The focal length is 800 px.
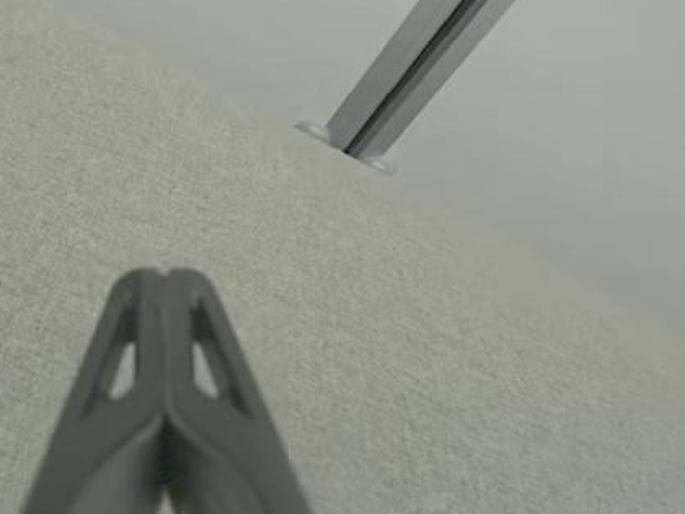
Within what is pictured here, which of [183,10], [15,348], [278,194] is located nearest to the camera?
[15,348]

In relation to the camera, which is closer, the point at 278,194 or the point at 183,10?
the point at 278,194

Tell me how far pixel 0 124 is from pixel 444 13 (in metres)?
0.502

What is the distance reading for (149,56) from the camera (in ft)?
1.365

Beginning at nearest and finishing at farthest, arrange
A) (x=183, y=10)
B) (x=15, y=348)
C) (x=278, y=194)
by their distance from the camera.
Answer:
(x=15, y=348) → (x=278, y=194) → (x=183, y=10)

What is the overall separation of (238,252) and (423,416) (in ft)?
0.302

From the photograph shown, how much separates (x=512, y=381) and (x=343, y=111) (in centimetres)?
45.4

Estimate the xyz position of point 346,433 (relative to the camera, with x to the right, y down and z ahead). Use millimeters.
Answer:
(0, 59, 274)

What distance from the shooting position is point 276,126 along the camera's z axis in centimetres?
44.1

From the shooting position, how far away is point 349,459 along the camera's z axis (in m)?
0.267

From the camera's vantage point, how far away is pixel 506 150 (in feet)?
2.589

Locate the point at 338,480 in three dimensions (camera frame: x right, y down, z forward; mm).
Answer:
(-2, 71, 257)

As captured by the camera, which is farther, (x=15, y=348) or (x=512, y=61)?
(x=512, y=61)

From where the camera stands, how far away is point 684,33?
722mm

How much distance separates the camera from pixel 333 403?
0.281 meters

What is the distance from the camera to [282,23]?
71.0 cm

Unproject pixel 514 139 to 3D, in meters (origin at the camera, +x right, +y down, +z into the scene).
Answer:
(0.154, -0.109, 0.782)

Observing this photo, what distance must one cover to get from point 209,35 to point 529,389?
0.478 m

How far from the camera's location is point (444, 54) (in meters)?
0.733

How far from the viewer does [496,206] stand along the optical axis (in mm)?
825

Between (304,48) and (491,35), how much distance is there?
161 mm

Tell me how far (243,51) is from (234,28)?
0.024 meters
